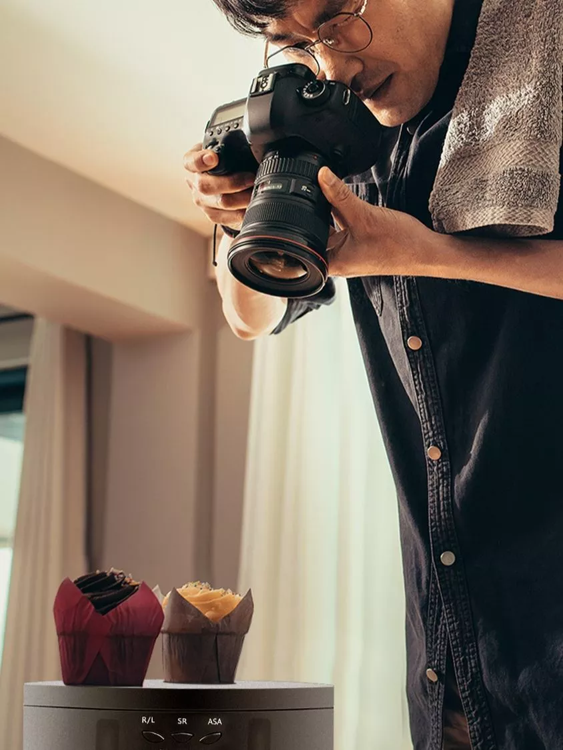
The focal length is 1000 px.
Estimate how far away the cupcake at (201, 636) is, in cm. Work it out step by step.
Endpoints: (179, 589), (179, 683)
True size ≈ 8.9 cm
Apparent size = 683 - 589 = 94 px
Distance = focal length · true size / apparent size = 1000 · 8.9 / 94 = 94.7 cm
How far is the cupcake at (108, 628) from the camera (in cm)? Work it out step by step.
Endpoints: (110, 570), (110, 686)
True size ≈ 10.3 cm
Apparent size = 686 - 570 = 116 px
Distance = focal length · true size / apparent size = 1000 · 10.3 / 116 = 88.8 cm
